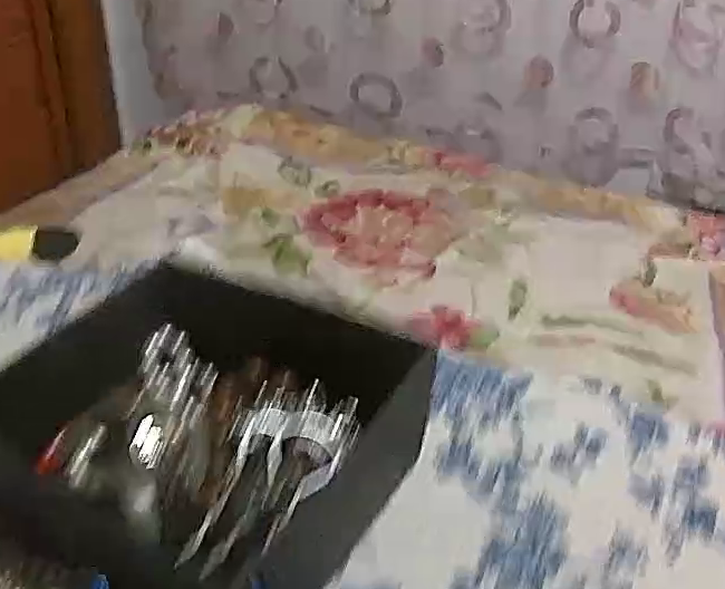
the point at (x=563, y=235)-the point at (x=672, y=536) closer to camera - The point at (x=672, y=536)
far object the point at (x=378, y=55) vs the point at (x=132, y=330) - The point at (x=378, y=55)
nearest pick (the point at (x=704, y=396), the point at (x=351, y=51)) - The point at (x=704, y=396)
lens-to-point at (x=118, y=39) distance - 214cm
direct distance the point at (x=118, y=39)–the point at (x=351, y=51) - 79cm
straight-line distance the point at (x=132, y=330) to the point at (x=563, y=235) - 98cm
